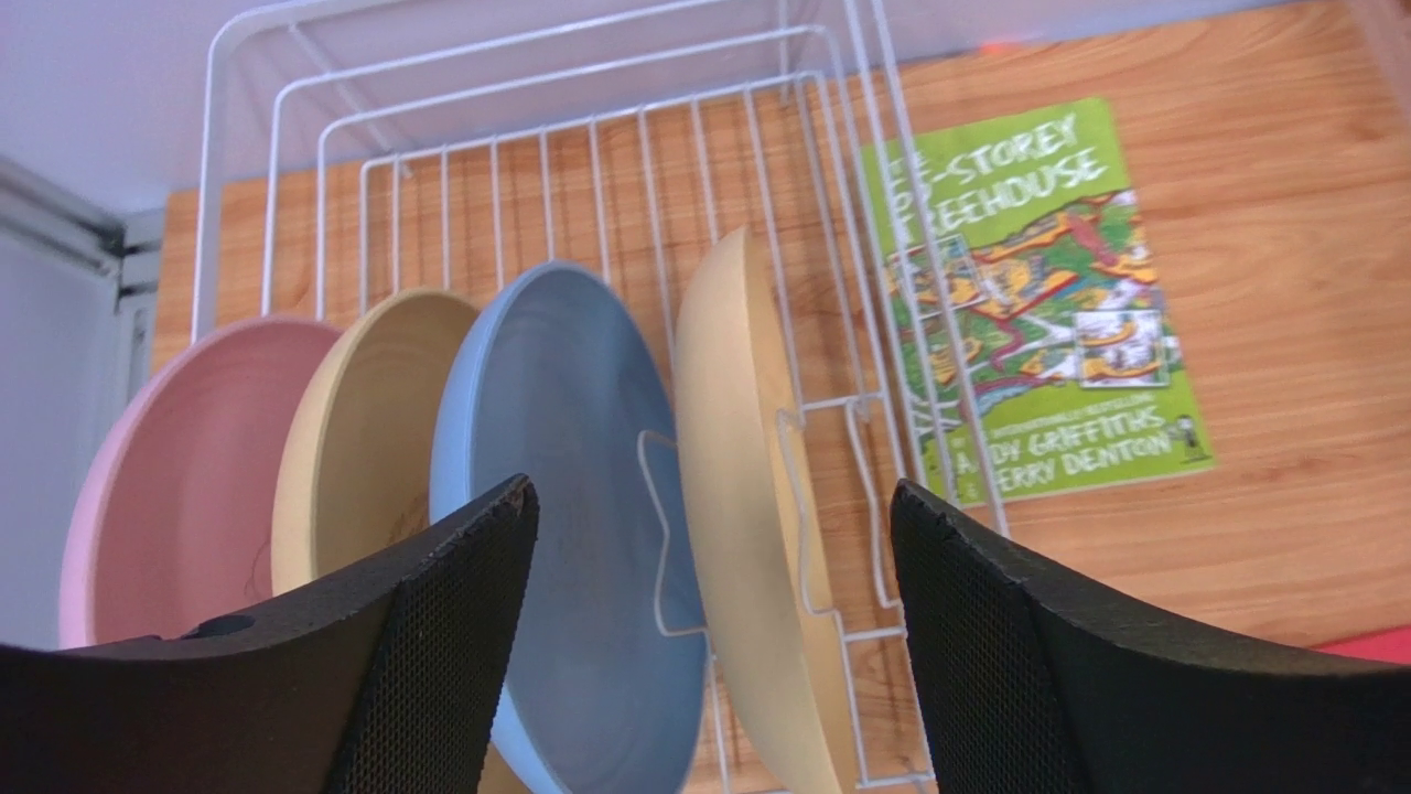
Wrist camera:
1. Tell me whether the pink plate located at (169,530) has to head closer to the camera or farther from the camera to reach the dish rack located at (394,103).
farther
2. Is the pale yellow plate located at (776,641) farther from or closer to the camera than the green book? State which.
closer
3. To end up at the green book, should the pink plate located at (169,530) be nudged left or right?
right
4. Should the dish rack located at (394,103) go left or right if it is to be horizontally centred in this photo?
right
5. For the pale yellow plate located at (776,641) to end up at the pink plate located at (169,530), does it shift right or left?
left
